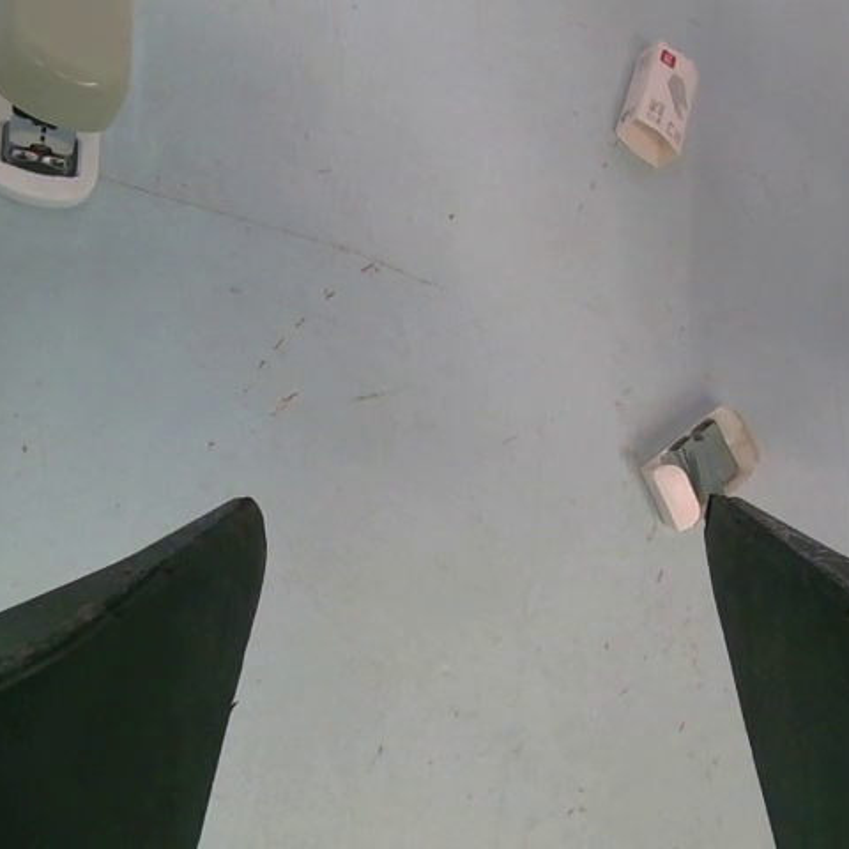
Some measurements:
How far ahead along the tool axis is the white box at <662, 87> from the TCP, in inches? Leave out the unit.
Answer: 10.8
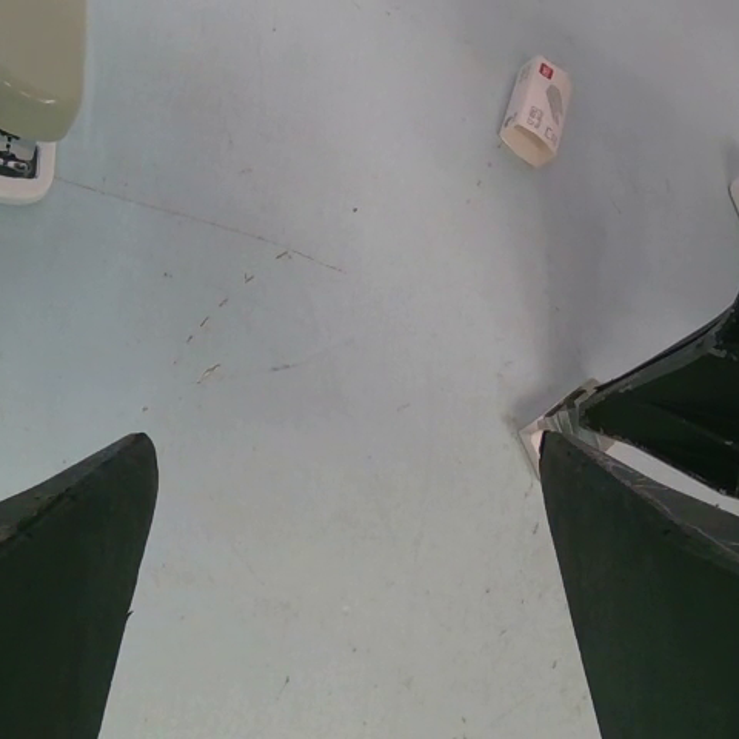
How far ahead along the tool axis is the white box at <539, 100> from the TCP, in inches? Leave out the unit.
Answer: 10.2
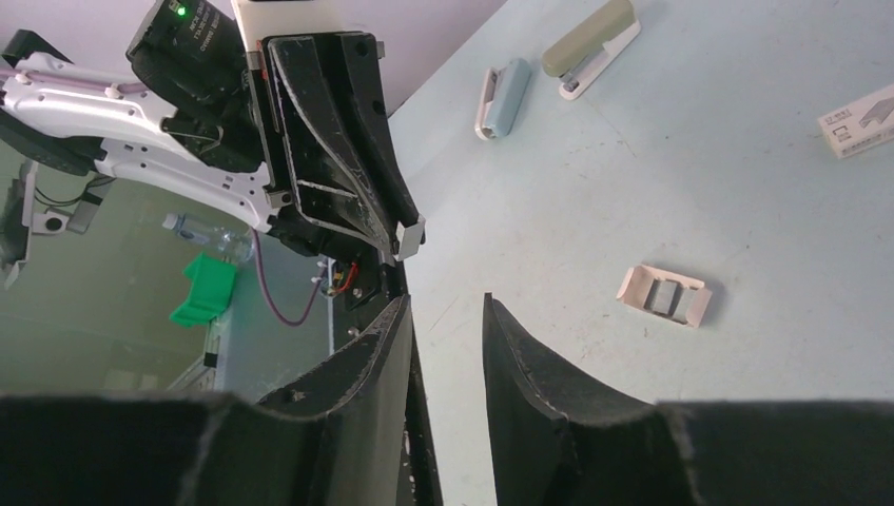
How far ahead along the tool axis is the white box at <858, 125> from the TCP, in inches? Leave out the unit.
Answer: 6.8
